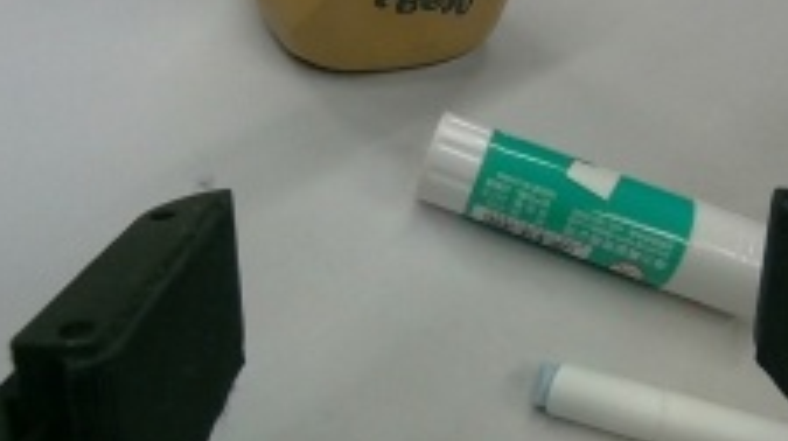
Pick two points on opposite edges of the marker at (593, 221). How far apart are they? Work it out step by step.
Actual span ≈ 2.3 cm
Opposite edges: (581, 257), (610, 174)
Apparent span = √((610 − 581)² + (257 − 174)²) = 88 px
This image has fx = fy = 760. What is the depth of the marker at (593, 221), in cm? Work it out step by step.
Depth = focal length × actual span / apparent span = 760 × 2.3 / 88 = 19.9 cm
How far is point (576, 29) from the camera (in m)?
0.29
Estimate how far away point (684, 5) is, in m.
0.31
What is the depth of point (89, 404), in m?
0.06
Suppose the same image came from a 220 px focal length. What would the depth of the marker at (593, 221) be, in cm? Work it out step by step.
Depth = focal length × actual span / apparent span = 220 × 2.3 / 88 = 5.7 cm
